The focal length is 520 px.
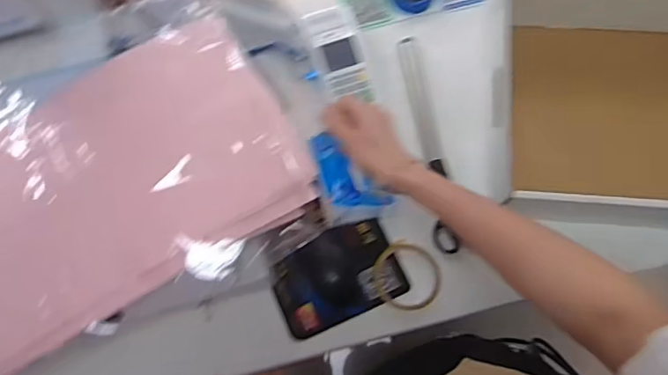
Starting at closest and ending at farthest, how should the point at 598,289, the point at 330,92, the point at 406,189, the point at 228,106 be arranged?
the point at 598,289, the point at 406,189, the point at 228,106, the point at 330,92

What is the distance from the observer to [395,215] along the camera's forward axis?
71.3cm

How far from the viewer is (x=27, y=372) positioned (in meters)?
0.662

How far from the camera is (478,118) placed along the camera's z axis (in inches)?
29.59

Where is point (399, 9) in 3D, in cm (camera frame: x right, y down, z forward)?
(10.2, -27.8, 81.3)

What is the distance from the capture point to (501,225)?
45.4cm

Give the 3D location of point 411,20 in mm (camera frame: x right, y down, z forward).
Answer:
(119, -255, 796)

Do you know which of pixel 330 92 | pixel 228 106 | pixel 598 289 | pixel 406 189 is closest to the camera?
pixel 598 289

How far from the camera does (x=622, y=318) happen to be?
1.265 ft

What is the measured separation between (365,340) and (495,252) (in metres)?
0.283

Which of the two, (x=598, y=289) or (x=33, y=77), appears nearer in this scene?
(x=598, y=289)

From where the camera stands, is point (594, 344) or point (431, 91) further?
point (431, 91)

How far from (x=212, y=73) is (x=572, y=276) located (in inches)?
15.99

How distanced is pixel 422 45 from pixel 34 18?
50.8 cm

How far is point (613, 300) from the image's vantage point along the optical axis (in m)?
0.392

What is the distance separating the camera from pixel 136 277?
51.7cm

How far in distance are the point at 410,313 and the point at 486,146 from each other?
256 millimetres

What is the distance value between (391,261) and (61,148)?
1.381 feet

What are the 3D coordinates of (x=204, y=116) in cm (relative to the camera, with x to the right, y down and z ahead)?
(-13.8, -7.6, 55.9)

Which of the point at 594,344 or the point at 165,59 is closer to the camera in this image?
the point at 594,344

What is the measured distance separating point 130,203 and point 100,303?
10.2 cm

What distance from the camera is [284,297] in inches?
27.27

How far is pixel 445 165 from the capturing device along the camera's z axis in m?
0.726
